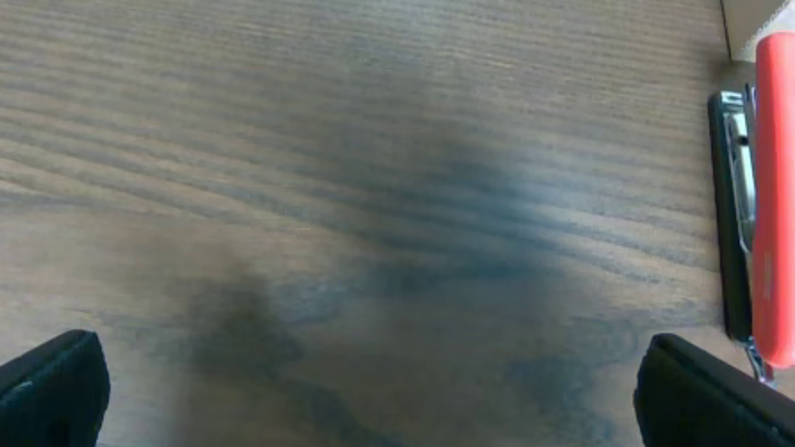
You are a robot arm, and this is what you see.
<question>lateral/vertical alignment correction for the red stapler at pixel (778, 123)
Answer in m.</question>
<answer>0.120 metres right, then 0.008 metres up</answer>
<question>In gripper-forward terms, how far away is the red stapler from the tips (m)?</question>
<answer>Approximately 0.084 metres</answer>
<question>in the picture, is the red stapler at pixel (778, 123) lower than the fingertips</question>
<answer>No</answer>
